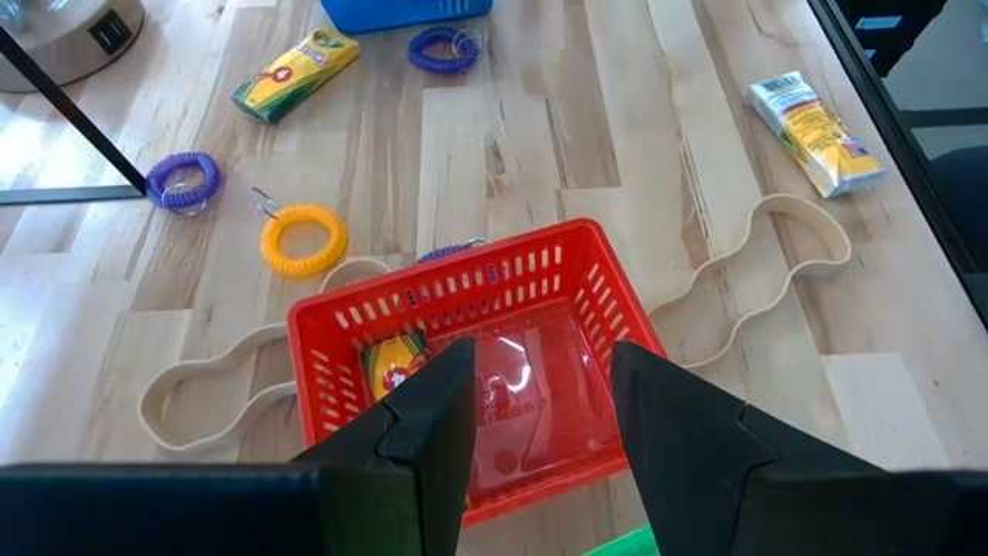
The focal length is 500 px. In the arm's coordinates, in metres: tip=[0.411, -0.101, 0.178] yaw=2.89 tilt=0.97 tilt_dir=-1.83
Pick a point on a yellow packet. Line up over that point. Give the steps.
Yellow packet: at (835, 159)
Going straight down, the gripper lands at: (524, 486)
Error right in the image ≈ 0.197 m
Error up in the image ≈ 0.189 m
Image right, in the arm's axes = (cos(yaw), sin(yaw)) = (cos(2.89), sin(2.89)) = (-0.969, 0.249)
Image up, in the arm's axes = (-sin(yaw), cos(yaw)) = (-0.249, -0.969)
Move = error right × image right + error up × image up = 0.197 × (-0.969, 0.249) + 0.189 × (-0.249, -0.969) = (-0.238, -0.134) m
Goal = tip + move = (0.411, -0.101) + (-0.238, -0.134) = (0.173, -0.235) m
Length of the move = √((-0.238)² + (-0.134)²) = 0.273 m
Already lined up (within 0.02 m)? 0.273 ≥ 0.02, so no
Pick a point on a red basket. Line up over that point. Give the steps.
Red basket: at (533, 292)
Going straight down, the gripper lands at: (524, 486)
Error right in the image ≈ 0.010 m
Error up in the image ≈ 0.107 m
Image right, in the arm's axes = (cos(yaw), sin(yaw)) = (cos(2.89), sin(2.89)) = (-0.969, 0.249)
Image up, in the arm's axes = (-sin(yaw), cos(yaw)) = (-0.249, -0.969)
Move = error right × image right + error up × image up = 0.010 × (-0.969, 0.249) + 0.107 × (-0.249, -0.969) = (-0.036, -0.101) m
Goal = tip + move = (0.411, -0.101) + (-0.036, -0.101) = (0.375, -0.202) m
Length of the move = √((-0.036)² + (-0.101)²) = 0.107 m
Already lined up (within 0.02 m)? 0.107 ≥ 0.02, so no
